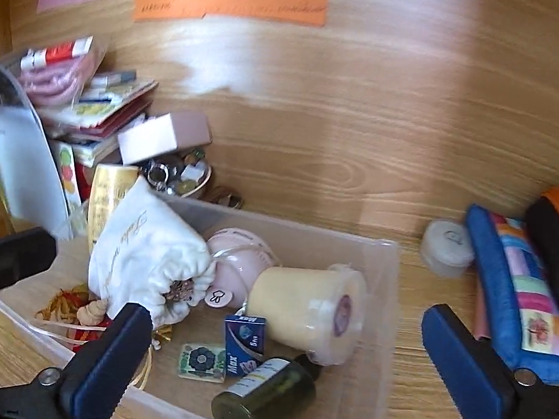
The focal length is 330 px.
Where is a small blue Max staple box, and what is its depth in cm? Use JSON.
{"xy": [244, 331], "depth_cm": 20.4}
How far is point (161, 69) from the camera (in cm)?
31.5
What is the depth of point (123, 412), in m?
0.18
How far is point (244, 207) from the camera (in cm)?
38.4
